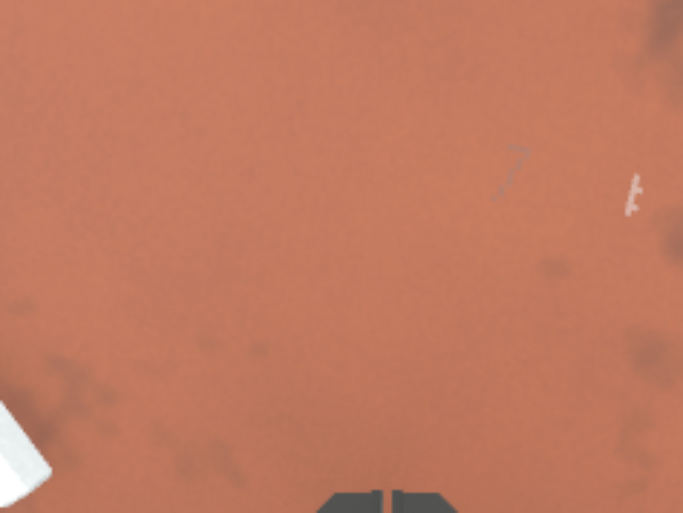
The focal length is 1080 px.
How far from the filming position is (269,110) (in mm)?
110

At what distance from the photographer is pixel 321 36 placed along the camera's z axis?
4.24 inches

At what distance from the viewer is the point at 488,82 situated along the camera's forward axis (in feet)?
0.350

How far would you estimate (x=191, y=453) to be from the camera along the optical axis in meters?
0.117

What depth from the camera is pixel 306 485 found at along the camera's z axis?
0.380ft

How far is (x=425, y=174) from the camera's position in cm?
10.9

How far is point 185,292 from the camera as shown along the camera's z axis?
114 millimetres
